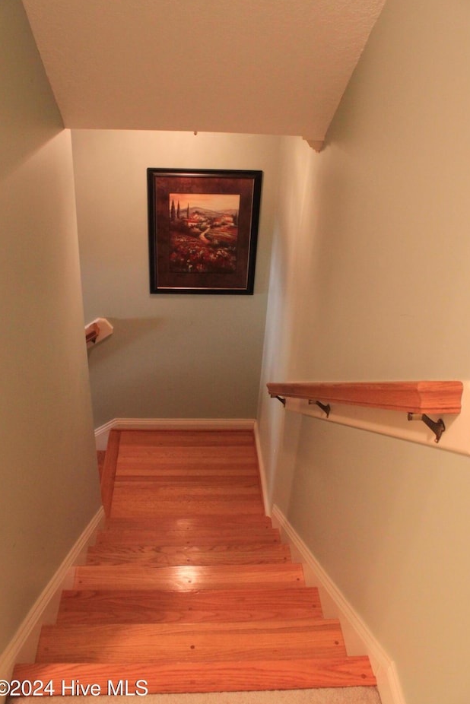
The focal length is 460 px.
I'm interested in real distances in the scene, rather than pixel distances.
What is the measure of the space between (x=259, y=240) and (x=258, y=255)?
0.12m

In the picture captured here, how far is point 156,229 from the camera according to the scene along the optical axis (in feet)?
11.3

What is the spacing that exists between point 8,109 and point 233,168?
2195 mm

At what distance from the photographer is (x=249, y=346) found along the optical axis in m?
3.97

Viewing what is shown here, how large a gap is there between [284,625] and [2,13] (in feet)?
6.76

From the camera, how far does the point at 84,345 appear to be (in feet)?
7.42

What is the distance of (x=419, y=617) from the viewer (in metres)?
1.06

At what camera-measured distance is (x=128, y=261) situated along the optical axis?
3.55m

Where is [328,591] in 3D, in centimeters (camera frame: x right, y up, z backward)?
(34, -88, -169)

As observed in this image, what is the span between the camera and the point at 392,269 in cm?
121

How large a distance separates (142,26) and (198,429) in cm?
342

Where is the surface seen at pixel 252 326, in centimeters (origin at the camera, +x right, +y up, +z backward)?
(15, 21, -388)

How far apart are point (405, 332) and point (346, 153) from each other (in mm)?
801

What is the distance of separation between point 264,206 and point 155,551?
2.44m

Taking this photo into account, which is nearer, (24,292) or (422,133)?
(422,133)

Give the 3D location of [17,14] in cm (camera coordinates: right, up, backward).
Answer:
(-61, 95, -129)

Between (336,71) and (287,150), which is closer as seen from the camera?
(336,71)

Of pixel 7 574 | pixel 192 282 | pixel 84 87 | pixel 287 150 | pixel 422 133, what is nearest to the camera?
pixel 422 133

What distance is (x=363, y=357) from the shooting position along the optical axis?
141cm

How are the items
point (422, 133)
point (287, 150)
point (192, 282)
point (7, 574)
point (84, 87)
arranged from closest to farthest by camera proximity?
point (422, 133)
point (7, 574)
point (84, 87)
point (287, 150)
point (192, 282)

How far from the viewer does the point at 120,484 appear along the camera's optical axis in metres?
3.58

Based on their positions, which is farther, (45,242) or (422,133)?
(45,242)

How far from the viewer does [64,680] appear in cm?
125
